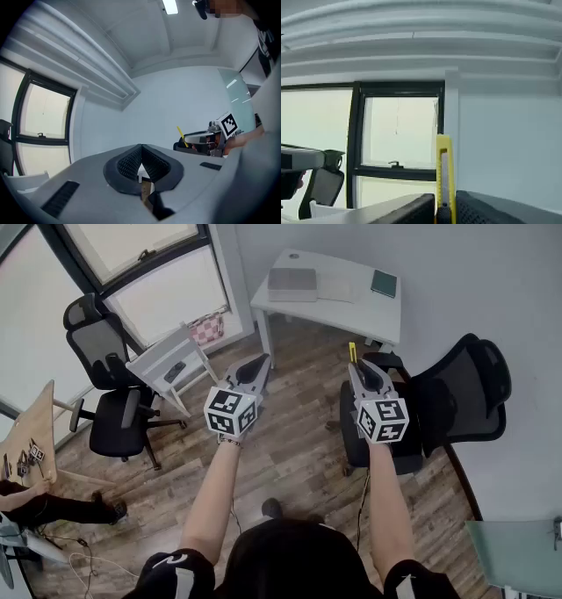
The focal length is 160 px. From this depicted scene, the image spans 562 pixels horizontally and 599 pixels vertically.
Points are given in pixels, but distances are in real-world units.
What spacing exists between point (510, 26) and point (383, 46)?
1.066 m

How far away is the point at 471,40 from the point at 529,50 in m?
0.556

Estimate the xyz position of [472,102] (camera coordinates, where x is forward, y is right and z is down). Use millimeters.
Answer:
(1266, 406, -79)

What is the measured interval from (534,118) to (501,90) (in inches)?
14.32

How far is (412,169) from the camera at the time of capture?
1.509 meters

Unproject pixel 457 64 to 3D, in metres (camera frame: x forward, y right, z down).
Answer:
(1.299, 0.289, -0.387)

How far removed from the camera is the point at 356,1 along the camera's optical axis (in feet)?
3.117

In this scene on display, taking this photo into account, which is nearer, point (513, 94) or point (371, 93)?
point (513, 94)

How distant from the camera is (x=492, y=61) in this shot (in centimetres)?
129.9

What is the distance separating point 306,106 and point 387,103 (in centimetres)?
104.9

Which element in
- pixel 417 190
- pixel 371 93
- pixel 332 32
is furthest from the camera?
pixel 371 93

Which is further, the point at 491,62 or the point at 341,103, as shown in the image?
the point at 341,103

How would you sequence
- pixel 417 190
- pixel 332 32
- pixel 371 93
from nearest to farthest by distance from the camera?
pixel 332 32, pixel 417 190, pixel 371 93

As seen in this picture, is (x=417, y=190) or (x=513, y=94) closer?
(x=513, y=94)

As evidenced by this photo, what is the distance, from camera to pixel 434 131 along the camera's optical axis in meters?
1.557

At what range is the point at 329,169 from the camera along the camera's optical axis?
1115 mm

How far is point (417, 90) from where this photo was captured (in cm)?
159.5

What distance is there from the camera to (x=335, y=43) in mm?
1409

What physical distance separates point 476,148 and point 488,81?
0.557 metres

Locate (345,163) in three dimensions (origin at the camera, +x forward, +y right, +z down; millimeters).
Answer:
(1611, -785, 514)

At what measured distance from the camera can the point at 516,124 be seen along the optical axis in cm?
117.0

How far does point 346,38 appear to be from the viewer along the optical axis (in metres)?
1.350

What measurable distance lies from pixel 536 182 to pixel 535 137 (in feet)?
1.202
